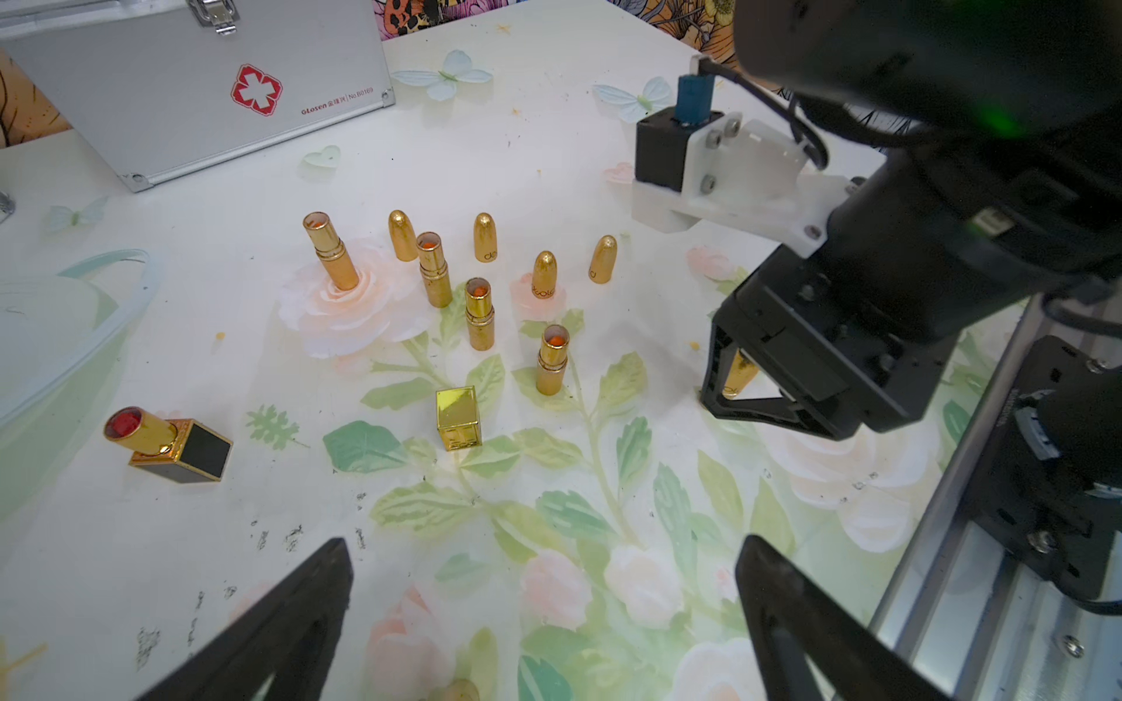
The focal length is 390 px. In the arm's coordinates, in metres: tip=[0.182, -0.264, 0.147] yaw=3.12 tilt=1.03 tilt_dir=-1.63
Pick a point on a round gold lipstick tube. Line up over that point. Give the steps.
Round gold lipstick tube: at (555, 337)
Spot straight below the gripper: (533, 585)
Error right in the image: about 0.009 m
Error up in the image: about 0.120 m
Image right, in the arm's axes = (cos(yaw), sin(yaw)) = (cos(3.12), sin(3.12)) = (-1.000, 0.022)
Image up, in the arm's axes = (-sin(yaw), cos(yaw)) = (-0.022, -1.000)
Move = error right * image right + error up * image up = 0.009 * (-1.000, 0.022) + 0.120 * (-0.022, -1.000) = (-0.012, -0.120) m
Target = tip + move = (0.182, -0.264) + (-0.012, -0.120) = (0.170, -0.384) m
Length of the move = sqrt((-0.012)^2 + (-0.120)^2) = 0.121 m
Lined up before the move (within 0.02 m)? 0.121 >= 0.02, so no
